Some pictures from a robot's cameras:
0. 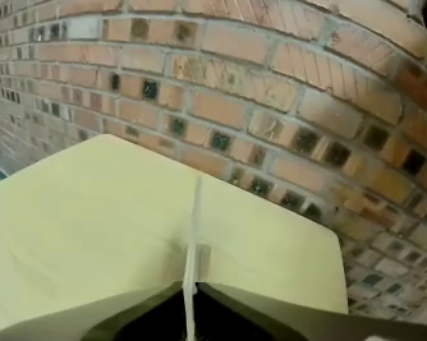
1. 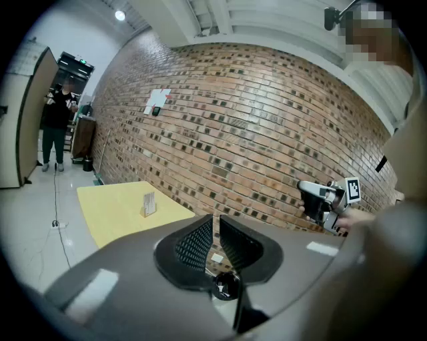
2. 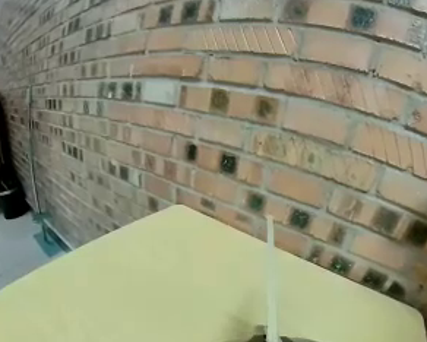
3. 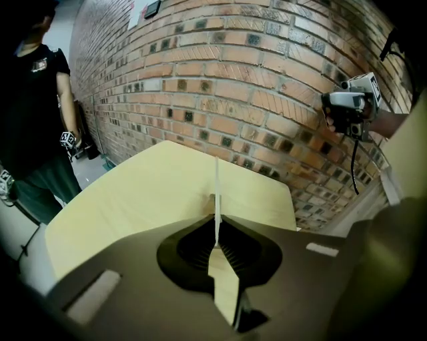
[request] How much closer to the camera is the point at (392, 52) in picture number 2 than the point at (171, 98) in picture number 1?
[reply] 547 millimeters
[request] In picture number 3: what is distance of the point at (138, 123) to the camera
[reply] 485 millimeters
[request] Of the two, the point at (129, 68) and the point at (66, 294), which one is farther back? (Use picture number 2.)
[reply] the point at (129, 68)
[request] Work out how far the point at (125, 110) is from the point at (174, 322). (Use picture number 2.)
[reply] 562 millimeters
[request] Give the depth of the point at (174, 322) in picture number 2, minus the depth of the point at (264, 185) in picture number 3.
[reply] -100 millimeters
